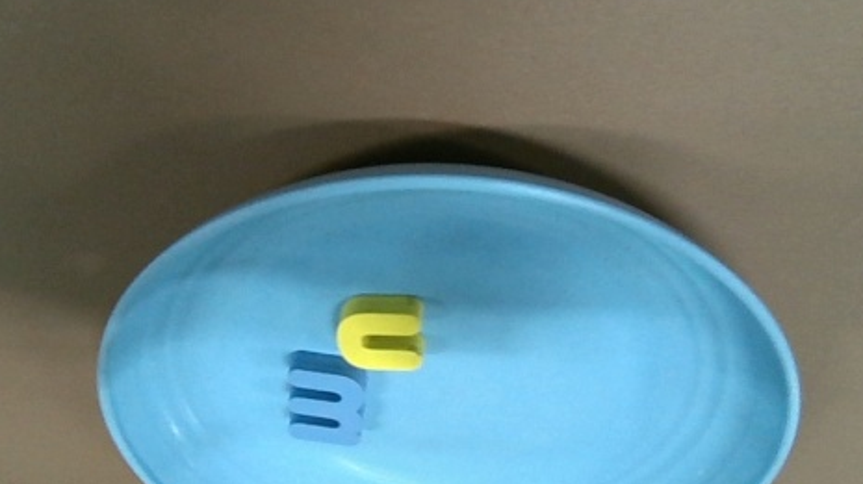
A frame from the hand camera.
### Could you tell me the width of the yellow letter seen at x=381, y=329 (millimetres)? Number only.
23

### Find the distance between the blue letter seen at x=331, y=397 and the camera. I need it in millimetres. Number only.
224

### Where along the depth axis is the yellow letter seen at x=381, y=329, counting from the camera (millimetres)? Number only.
199

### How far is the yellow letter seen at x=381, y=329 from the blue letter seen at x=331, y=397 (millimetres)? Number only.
38

